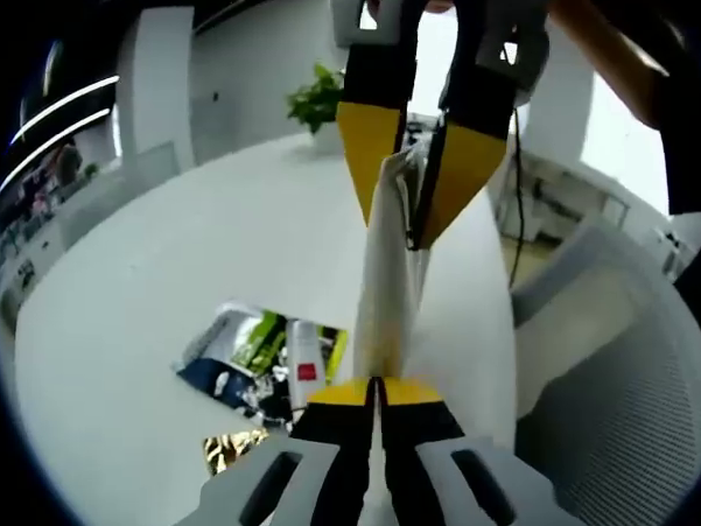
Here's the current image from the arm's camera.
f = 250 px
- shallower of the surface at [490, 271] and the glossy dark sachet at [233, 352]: glossy dark sachet at [233, 352]
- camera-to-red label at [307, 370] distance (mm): 173
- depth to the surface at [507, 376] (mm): 186
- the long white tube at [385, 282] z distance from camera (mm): 86
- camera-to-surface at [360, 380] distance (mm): 96
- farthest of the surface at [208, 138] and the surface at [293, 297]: surface at [208, 138]
